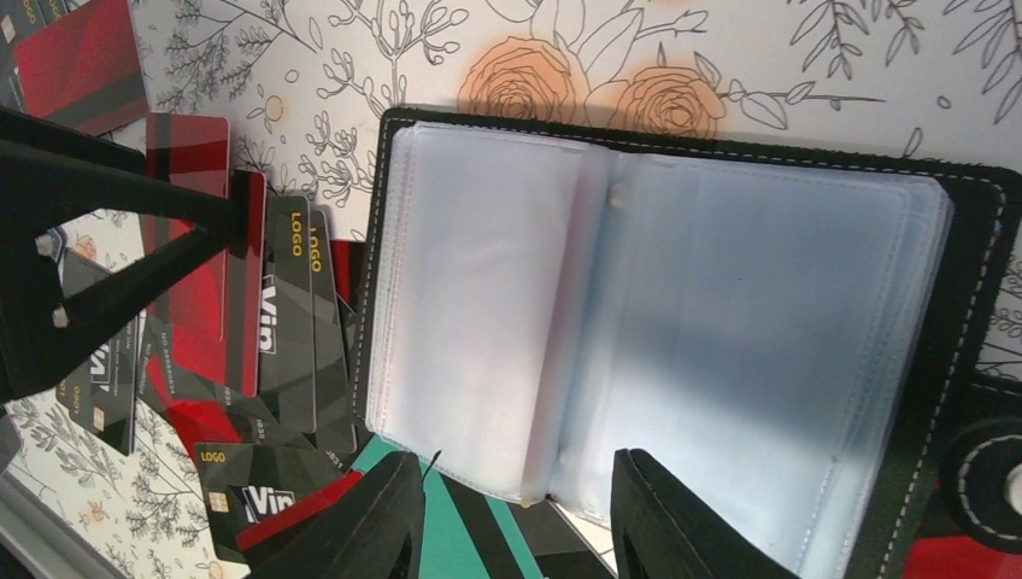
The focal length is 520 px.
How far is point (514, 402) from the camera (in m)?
0.139
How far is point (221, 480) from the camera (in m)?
0.219
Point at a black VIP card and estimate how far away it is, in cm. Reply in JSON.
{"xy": [286, 316], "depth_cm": 18.8}
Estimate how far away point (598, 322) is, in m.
0.131
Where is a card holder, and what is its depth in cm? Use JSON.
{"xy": [704, 302], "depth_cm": 11.9}
